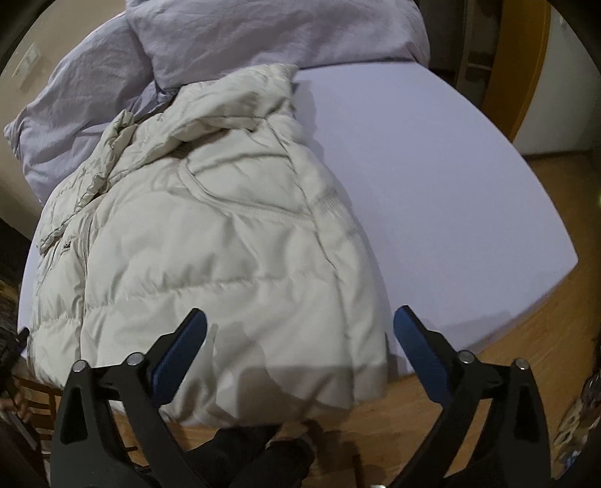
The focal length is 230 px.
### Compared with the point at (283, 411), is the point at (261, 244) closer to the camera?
nope

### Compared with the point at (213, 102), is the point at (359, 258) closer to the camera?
yep

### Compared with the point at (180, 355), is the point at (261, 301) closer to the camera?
nope

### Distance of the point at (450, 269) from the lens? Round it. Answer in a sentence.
The point at (450, 269) lies at roughly 6 inches from the camera.

